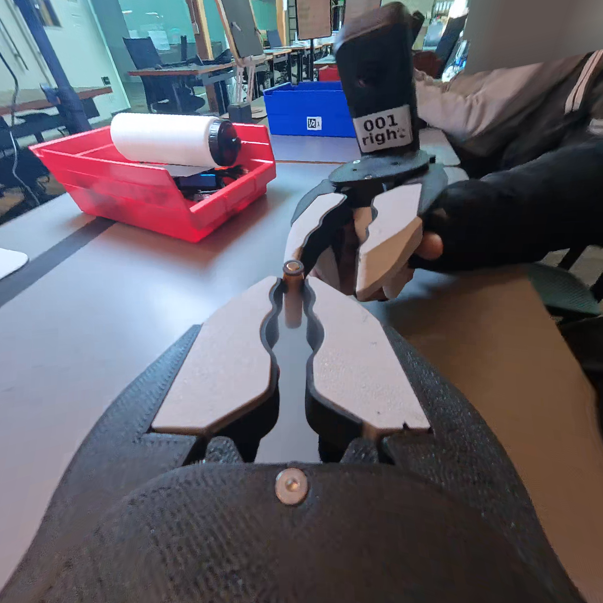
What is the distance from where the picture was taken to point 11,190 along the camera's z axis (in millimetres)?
2287

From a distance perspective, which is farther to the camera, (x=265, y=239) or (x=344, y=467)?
(x=265, y=239)

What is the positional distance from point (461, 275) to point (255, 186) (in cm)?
31.4

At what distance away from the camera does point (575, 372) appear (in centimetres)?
22.2

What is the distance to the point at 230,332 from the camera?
91 mm

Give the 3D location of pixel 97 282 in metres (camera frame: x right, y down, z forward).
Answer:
(-0.246, -0.024, 0.320)

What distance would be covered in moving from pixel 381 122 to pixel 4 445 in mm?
359

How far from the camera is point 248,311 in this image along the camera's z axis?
10.1 centimetres

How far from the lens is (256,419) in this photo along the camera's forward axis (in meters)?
0.070

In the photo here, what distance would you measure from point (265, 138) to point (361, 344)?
454mm

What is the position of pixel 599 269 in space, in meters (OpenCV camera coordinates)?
(1.383, -0.151, 1.317)

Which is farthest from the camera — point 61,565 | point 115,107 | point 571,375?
point 115,107

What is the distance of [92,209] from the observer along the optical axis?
437 millimetres

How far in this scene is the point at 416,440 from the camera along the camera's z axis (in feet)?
0.206

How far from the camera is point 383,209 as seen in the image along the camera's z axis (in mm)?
162

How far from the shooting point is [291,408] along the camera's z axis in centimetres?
20.6

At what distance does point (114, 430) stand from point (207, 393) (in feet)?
0.070

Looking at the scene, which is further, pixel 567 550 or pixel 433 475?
pixel 567 550

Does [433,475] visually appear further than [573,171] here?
No

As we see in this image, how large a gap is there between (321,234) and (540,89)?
907mm

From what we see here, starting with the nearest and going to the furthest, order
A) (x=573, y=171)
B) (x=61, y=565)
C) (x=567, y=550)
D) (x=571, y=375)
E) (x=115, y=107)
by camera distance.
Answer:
(x=61, y=565) < (x=567, y=550) < (x=571, y=375) < (x=573, y=171) < (x=115, y=107)

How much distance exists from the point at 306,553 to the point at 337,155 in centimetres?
69.9

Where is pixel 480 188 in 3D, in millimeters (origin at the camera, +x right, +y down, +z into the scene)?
(179, -114, 280)
